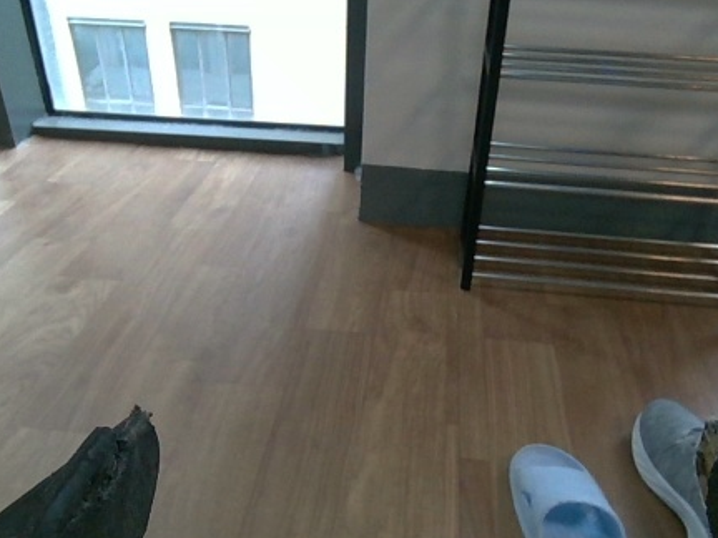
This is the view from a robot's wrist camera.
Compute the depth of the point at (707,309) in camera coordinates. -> 103.4 centimeters
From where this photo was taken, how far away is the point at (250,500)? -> 70.7 centimeters
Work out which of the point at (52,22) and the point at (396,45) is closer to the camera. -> the point at (396,45)
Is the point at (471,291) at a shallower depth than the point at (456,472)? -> no
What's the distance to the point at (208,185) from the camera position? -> 146.7 centimeters
